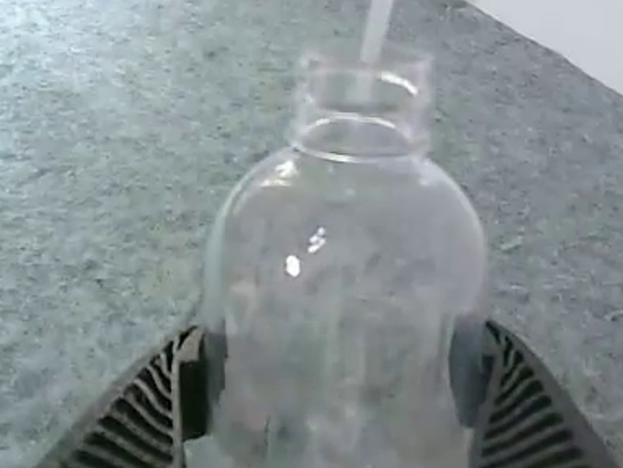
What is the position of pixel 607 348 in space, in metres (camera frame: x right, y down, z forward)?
(0.122, 0.047, 0.299)

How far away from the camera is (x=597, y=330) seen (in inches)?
12.00

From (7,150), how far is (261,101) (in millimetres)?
121

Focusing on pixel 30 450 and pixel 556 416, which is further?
pixel 30 450

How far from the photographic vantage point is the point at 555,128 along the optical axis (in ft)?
1.293

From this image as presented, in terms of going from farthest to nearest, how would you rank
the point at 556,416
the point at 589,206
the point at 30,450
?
the point at 589,206 > the point at 30,450 > the point at 556,416

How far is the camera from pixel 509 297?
12.34 inches

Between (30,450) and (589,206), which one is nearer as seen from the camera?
(30,450)

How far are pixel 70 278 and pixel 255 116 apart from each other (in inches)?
4.86

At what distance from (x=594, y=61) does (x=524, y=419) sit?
39.7cm

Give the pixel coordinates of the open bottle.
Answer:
[340,289]

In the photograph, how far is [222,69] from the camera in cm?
39.6

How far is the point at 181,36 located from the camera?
0.411 metres

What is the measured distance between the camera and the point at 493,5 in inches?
19.55

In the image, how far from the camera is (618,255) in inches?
13.12

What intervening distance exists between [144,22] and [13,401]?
23.2cm

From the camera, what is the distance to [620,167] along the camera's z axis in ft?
1.234

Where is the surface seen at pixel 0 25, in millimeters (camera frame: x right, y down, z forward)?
(-166, -112, 404)
